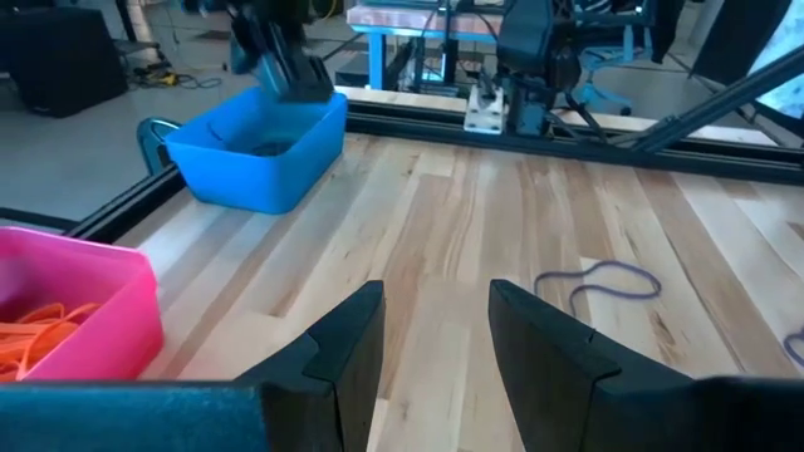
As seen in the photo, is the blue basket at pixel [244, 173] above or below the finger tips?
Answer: Above.
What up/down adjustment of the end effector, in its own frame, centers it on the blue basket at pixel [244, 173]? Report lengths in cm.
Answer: Down: 2.4 cm.
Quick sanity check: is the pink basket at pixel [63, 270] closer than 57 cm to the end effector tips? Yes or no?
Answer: Yes.
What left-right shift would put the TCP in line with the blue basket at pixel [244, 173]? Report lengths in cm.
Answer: Left: 15.8 cm.
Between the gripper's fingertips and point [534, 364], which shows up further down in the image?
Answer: Point [534, 364].
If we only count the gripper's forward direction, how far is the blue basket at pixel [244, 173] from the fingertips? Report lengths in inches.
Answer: 10.6 in.
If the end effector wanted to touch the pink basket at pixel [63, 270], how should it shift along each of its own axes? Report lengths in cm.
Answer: Left: 24.0 cm, down: 6.3 cm, forward: 14.7 cm.
